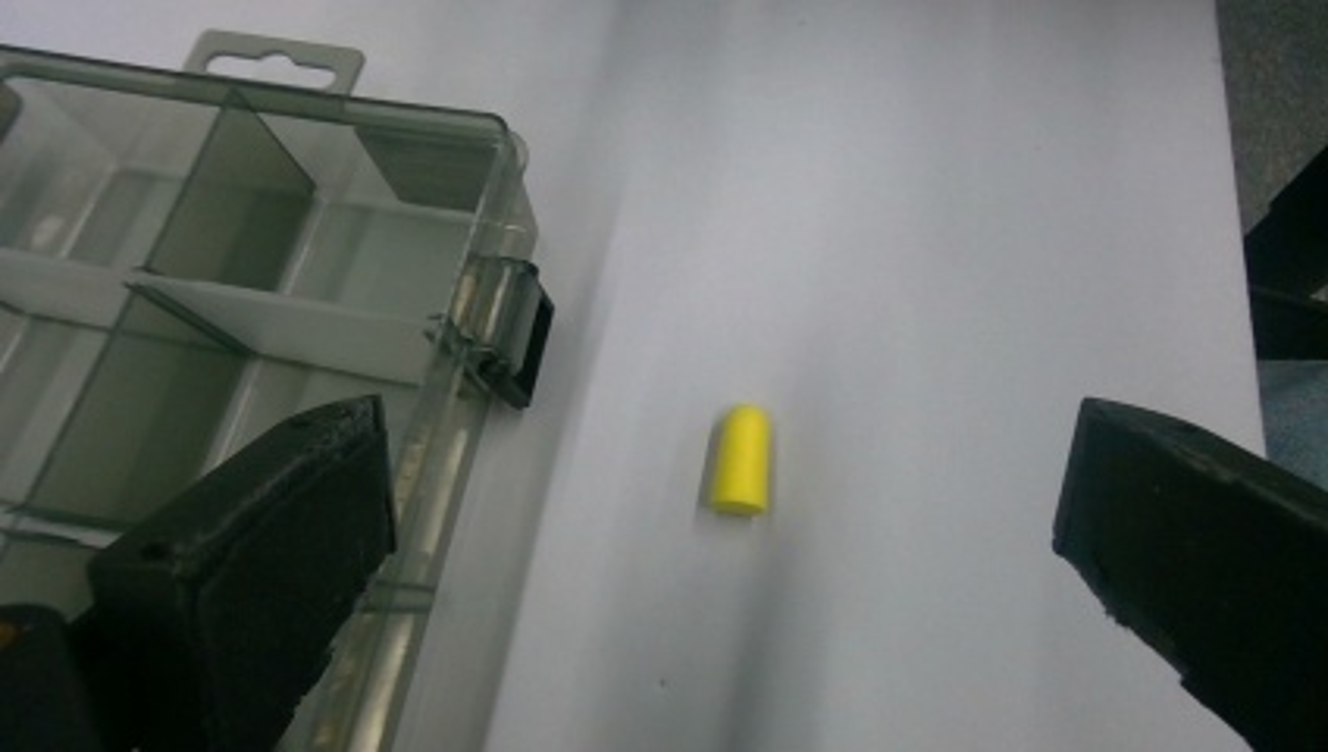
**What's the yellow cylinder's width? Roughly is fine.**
1 cm.

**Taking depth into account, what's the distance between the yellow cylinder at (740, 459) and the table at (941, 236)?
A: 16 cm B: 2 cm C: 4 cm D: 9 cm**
D

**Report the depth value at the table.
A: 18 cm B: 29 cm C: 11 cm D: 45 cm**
A

